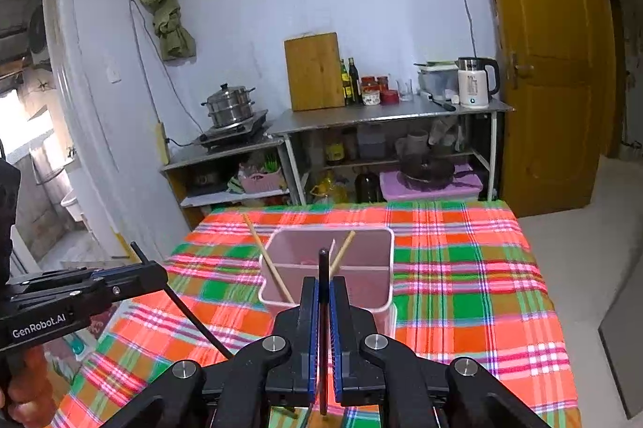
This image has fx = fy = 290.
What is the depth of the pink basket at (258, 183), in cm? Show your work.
Physical span ≈ 22.6 cm
Edges: (242, 187), (284, 178)
Apparent span = √((284 - 242)² + (187 - 178)²) = 43 px
Distance from the camera = focal length · physical span / apparent span = 290 · 22.6 / 43 = 152.4 cm
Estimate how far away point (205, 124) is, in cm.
175.6
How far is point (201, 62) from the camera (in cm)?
154.9
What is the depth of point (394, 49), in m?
1.411
